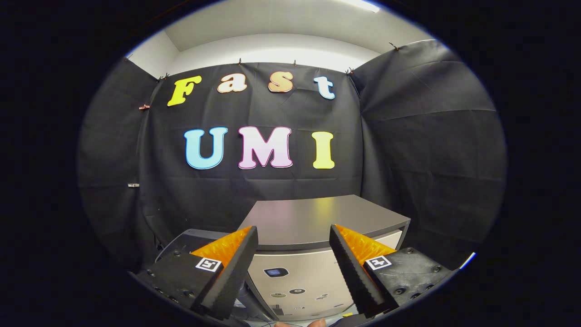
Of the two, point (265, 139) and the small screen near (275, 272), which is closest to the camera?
The small screen near (275, 272).
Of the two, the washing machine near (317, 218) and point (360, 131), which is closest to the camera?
The washing machine near (317, 218).
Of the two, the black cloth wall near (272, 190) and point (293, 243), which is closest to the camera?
Point (293, 243).
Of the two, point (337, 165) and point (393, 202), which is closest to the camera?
Point (393, 202).
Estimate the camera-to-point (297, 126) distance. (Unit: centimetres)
~98.2 centimeters.
